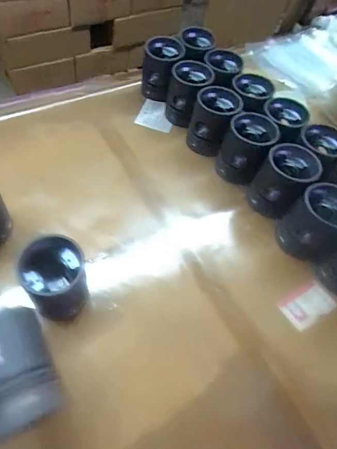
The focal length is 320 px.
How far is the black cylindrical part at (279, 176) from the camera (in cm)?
60.4
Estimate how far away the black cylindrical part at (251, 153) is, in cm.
64.3
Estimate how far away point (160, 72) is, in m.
0.74
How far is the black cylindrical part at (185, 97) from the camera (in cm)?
73.8
